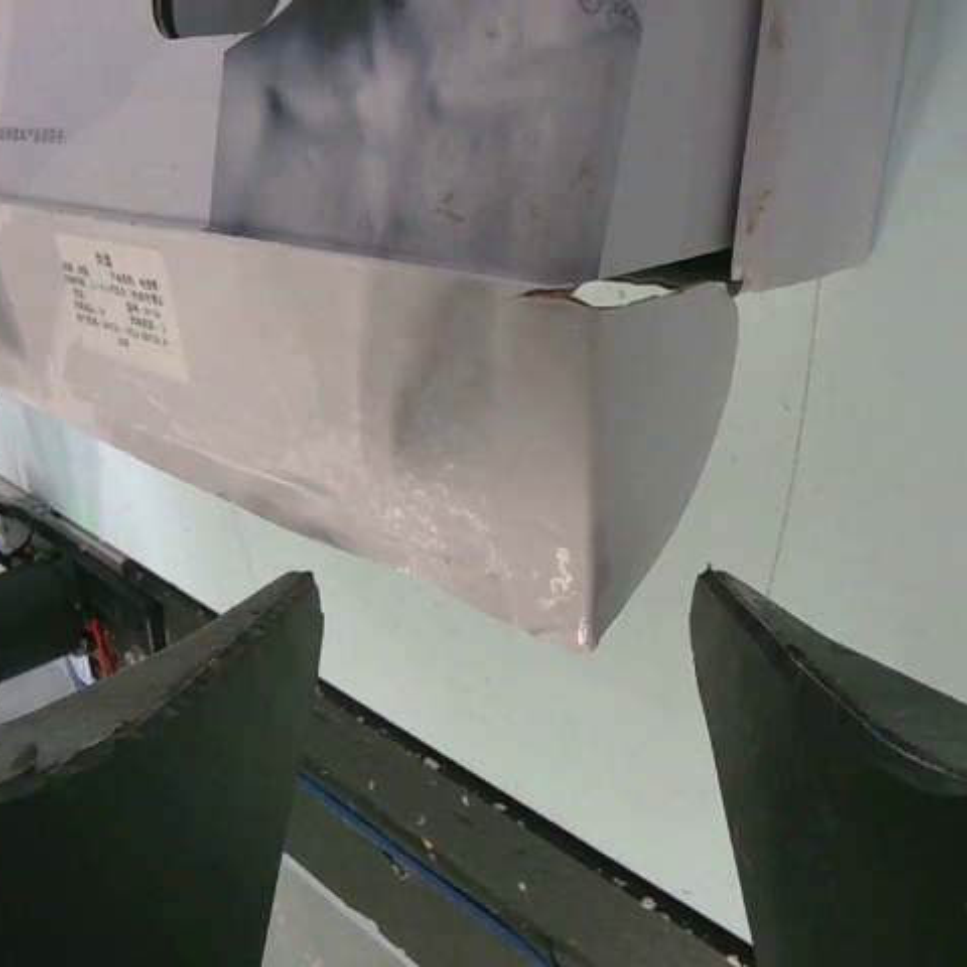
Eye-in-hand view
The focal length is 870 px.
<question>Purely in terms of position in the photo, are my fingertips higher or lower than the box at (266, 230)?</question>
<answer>lower</answer>
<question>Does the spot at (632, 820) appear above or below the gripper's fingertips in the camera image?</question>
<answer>below</answer>
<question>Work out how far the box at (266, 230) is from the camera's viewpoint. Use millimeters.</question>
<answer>152</answer>
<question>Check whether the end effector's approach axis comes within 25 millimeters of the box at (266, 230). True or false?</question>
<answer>false</answer>
